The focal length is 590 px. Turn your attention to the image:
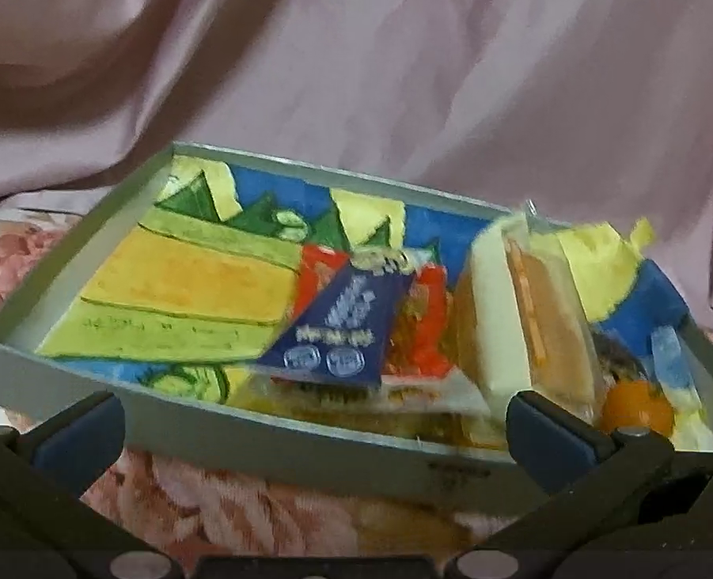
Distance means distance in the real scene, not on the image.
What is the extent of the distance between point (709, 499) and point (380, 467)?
0.14m

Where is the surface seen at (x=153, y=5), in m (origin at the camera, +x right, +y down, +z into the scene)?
(-0.140, -0.197, 0.360)

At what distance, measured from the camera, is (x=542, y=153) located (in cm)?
51.1

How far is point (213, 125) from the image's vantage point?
490 mm

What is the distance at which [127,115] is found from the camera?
41.4 cm

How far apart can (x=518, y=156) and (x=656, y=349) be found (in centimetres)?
24.3

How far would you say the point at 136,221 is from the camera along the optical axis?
1.139ft

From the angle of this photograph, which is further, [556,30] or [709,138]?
[709,138]

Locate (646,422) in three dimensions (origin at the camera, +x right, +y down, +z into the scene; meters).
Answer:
(0.122, 0.057, 0.223)

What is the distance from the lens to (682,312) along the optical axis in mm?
329

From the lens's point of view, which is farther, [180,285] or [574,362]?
[180,285]

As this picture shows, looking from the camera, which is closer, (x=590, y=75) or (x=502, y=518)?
(x=502, y=518)

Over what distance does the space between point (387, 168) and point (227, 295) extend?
0.823ft

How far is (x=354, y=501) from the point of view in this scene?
0.788ft

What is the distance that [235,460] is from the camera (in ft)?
0.67

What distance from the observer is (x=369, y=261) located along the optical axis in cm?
28.1

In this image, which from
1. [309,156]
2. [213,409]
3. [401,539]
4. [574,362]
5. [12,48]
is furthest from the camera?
[309,156]

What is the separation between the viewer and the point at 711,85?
1.605 feet

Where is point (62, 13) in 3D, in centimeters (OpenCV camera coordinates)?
(-18.1, -17.0, 30.6)

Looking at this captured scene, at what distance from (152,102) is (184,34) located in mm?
58

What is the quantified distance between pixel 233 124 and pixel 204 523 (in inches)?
13.99

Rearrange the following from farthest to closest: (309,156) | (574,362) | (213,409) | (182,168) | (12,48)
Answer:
(309,156)
(182,168)
(12,48)
(574,362)
(213,409)

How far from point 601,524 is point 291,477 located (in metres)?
0.15
